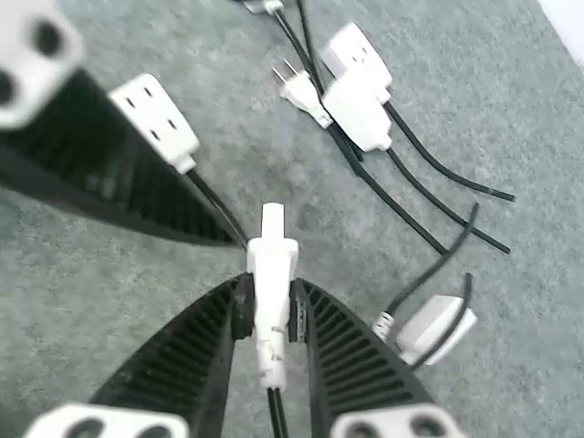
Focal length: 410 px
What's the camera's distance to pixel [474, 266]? 0.315 meters.
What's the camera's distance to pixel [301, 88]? 0.278 meters.
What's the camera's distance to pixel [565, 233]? 0.352 meters.
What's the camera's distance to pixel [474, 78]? 0.349 meters.
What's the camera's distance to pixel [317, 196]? 0.281 meters.
